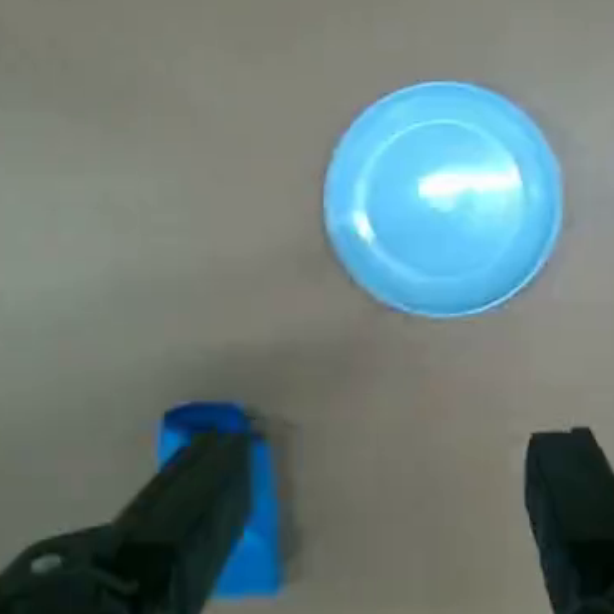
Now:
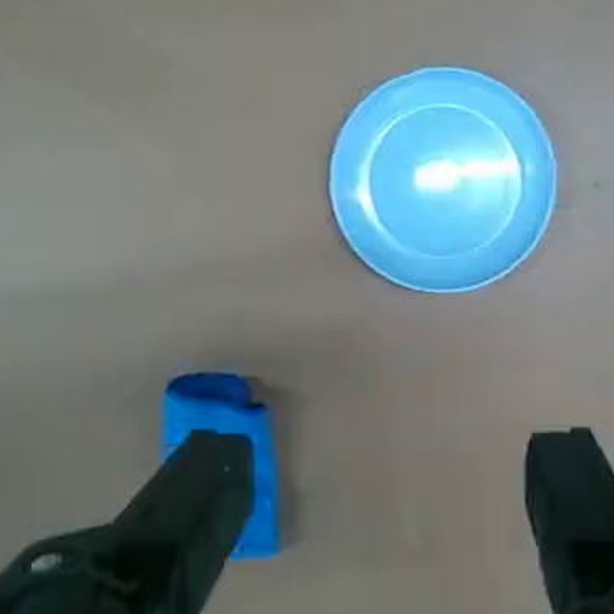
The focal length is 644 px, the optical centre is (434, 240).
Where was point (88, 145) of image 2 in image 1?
[76, 169]
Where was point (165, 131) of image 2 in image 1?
[154, 154]
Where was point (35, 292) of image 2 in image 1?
[24, 322]
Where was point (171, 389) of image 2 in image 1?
[166, 421]
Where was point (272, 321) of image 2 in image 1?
[268, 348]
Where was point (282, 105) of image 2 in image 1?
[275, 124]
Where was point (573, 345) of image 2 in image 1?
[581, 370]
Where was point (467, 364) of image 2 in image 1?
[470, 390]
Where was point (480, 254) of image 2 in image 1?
[482, 276]
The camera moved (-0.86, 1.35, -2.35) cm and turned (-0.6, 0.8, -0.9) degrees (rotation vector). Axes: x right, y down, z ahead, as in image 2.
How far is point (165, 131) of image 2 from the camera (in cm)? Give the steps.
Match in image 1: (154, 154)
Lens distortion: small
Corrected for the turn = (154, 154) rotated by (0.6, -0.8, 0.9) degrees = (144, 142)
Disparity in x = 144 − 165 = -21 px
Pixels from centre = 144 − 434 = -290 px
Depth = (focal length × move right − pixels from centre × move ahead) ÷ disparity = (644 × (-0.86) − (-290) × (-2.35)) ÷ (-21) = (-553.84 − 681.5) ÷ (-21) = -1235.34 ÷ (-21) = 58.8 cm
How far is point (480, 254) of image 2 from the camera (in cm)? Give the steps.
Match in image 1: (482, 276)
Lens distortion: small
Corrected for the turn = (482, 276) rotated by (0.6, -0.8, 0.9) degrees = (472, 270)
Disparity in y = 270 − 254 = 16 px
Pixels from centre = 270 − 240 = 30 px
Depth = (focal length × move down − pixels from centre × move ahead) ÷ disparity = (644 × 1.35 − 30 × (-2.35)) ÷ 16 = (869.4 − (-70.5)) ÷ 16 = 939.9 ÷ 16 = 58.7 cm
